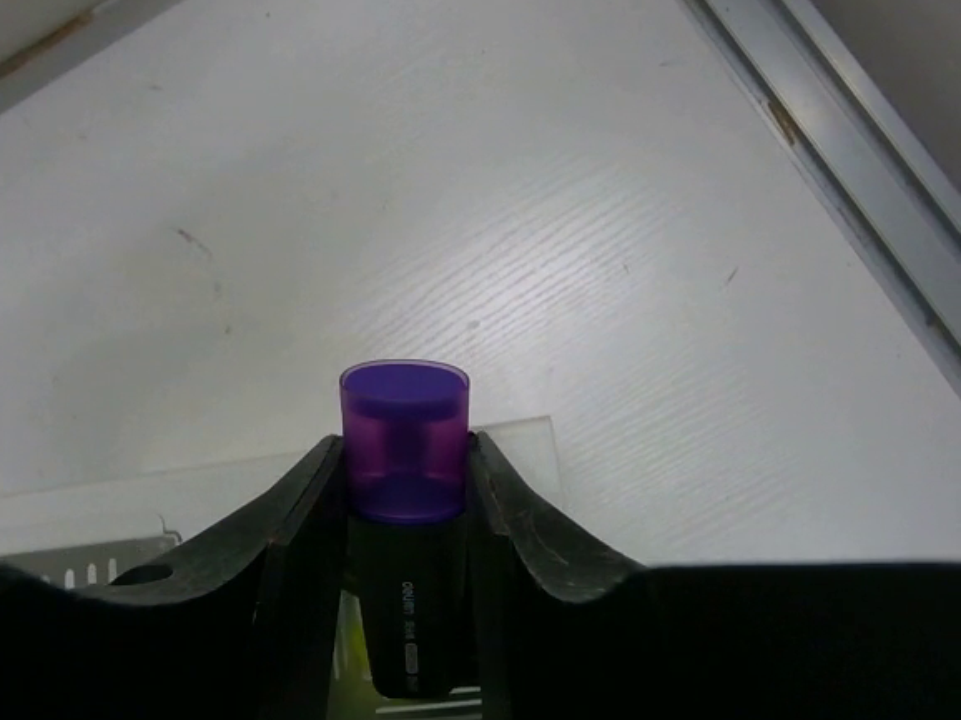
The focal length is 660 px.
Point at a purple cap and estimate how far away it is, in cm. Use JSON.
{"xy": [404, 409], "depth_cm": 12.5}
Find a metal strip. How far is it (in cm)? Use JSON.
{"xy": [911, 226], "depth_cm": 29.3}
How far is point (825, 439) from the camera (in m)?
0.27
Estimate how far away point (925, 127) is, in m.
0.30
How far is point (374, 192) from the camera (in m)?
0.31
